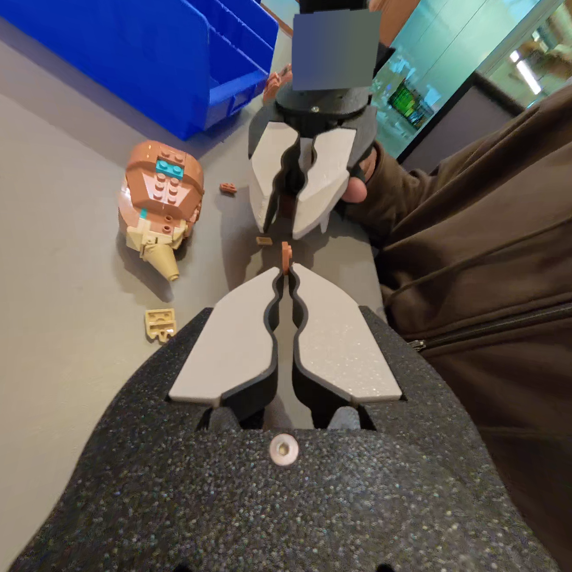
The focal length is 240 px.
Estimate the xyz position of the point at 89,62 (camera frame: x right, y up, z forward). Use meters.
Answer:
(-0.176, 0.201, 0.215)

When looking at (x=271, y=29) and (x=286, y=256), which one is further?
(x=271, y=29)

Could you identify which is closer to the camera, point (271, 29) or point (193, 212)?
point (193, 212)

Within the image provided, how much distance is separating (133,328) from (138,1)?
23.1 cm

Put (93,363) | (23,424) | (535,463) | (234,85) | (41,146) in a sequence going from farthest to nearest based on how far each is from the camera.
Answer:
(234,85)
(41,146)
(535,463)
(93,363)
(23,424)

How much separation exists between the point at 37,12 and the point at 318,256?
0.316 metres

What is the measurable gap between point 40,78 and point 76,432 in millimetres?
276

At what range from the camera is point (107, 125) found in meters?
0.210

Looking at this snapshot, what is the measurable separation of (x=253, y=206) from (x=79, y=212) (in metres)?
0.115

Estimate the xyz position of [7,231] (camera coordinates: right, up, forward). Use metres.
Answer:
(-0.154, 0.030, 0.133)

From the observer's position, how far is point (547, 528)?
133mm

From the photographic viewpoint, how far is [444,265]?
23.5cm

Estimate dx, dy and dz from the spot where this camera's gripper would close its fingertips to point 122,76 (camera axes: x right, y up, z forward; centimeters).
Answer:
(-14.7, 18.0, 7.2)

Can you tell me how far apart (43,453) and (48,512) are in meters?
0.021

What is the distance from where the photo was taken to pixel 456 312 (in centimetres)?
21.1

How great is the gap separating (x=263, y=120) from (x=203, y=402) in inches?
7.89

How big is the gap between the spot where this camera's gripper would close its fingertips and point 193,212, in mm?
80

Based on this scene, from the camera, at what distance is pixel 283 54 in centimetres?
68.6

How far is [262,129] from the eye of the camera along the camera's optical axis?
18.0 cm

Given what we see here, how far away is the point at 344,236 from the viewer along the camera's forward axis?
0.329m

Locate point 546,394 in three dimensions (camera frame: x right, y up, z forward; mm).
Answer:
(161, -67, 148)

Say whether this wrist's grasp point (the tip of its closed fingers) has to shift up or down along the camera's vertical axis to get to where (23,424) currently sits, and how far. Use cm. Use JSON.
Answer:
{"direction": "down", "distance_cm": 6.8}

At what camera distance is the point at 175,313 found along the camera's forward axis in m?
0.158

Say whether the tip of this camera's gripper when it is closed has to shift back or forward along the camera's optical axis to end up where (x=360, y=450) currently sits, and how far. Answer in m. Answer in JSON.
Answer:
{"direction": "back", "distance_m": 0.095}

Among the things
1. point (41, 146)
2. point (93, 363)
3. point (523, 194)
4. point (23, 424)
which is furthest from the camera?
point (523, 194)

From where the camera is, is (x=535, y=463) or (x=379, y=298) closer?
(x=535, y=463)

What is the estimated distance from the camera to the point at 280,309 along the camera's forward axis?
0.674 ft
